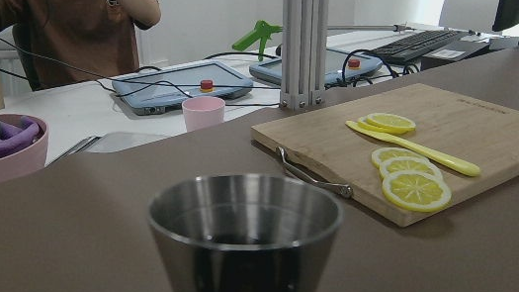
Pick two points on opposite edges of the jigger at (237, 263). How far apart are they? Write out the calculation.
Real span ~ 3.6 cm
Endpoints: (163, 263), (324, 263)
Apparent span = 324 - 163 = 161 px
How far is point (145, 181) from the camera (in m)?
0.507
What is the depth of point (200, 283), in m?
0.098
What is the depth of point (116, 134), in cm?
80.6
